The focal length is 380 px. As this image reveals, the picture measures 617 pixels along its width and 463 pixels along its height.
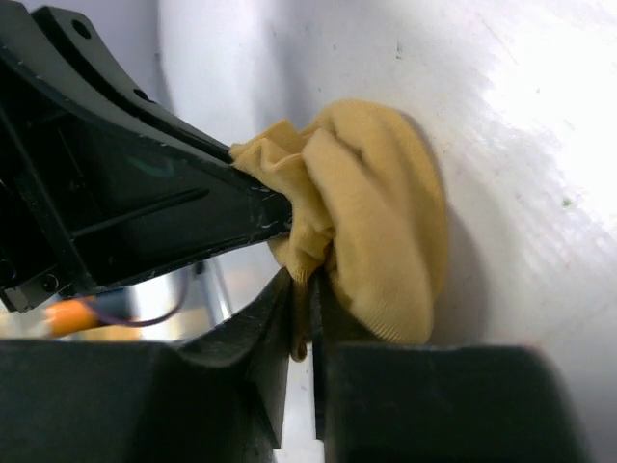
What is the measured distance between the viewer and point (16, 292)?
12.6 centimetres

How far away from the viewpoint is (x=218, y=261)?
14.57 inches

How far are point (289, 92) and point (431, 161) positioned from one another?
0.092 m

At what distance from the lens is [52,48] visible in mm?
127

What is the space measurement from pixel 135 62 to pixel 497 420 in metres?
0.720

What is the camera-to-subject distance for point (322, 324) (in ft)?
0.295

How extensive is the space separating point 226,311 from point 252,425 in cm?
30.7

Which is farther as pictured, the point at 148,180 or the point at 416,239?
the point at 148,180

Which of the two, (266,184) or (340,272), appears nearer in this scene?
(340,272)

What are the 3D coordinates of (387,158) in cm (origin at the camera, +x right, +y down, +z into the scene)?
(1.8, -1.8, 9.9)

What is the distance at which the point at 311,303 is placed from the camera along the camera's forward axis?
0.123 m

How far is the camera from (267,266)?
228 mm

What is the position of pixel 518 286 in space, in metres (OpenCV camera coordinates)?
(0.041, 0.012, 0.076)

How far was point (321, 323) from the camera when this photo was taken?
9.1 centimetres

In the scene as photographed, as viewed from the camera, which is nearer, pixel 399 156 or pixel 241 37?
pixel 399 156

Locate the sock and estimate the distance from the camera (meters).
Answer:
[386,222], 0.096 meters

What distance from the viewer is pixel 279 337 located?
109mm

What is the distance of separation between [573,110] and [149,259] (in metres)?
0.140
